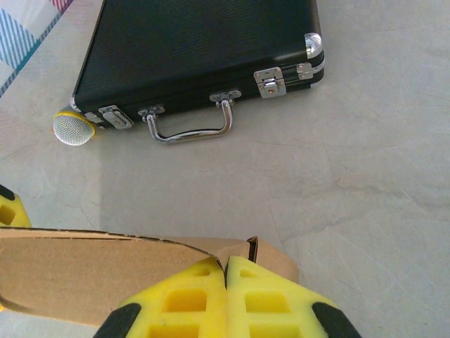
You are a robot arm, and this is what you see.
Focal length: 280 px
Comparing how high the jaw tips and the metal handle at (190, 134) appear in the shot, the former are lower.
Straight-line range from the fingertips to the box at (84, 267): 6.3 centimeters.
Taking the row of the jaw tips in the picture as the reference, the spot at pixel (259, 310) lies below it.
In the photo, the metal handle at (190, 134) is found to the left of the gripper.
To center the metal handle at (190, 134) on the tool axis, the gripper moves 3.9 centimeters to the left and 3.2 centimeters down.
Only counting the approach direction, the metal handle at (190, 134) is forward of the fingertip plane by 23.7 centimeters.
